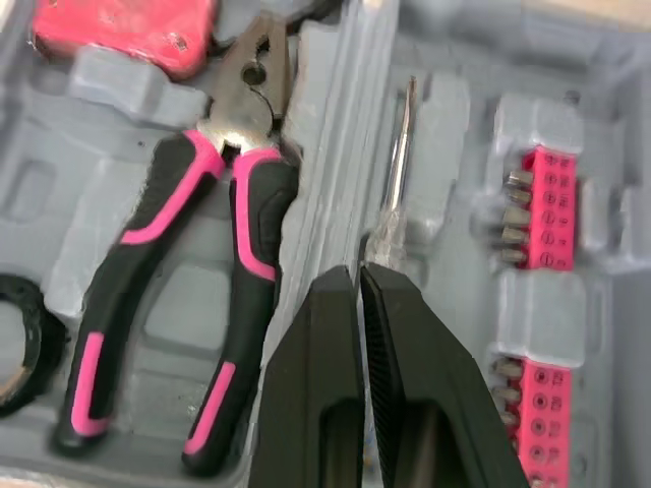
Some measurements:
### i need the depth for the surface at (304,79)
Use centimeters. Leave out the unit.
14.6

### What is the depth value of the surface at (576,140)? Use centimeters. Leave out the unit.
14.7

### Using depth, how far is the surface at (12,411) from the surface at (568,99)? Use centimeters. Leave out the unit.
22.9

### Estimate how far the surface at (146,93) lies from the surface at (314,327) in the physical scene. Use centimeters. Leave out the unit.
11.6

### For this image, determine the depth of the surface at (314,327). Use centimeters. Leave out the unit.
7.2

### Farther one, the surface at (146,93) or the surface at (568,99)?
surface at (568,99)

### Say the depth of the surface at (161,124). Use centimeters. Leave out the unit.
14.0

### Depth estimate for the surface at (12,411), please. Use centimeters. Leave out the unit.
11.5

